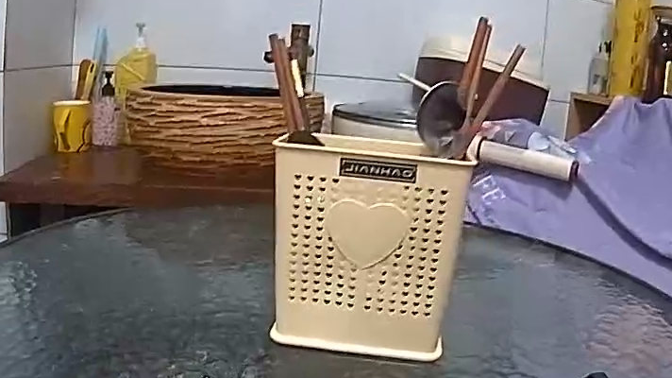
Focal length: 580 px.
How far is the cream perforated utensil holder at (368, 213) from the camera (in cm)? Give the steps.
Actual size ~ 13.2 cm
Edge pixels: (276, 235), (456, 256)
Apparent size = sqrt((456 - 276)**2 + (256 - 235)**2) = 181 px
Distance = focal length * actual size / apparent size = 580 * 13.2 / 181 = 42.3 cm
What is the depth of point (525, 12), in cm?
140.6
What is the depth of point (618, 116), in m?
1.212
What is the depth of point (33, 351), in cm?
38.6
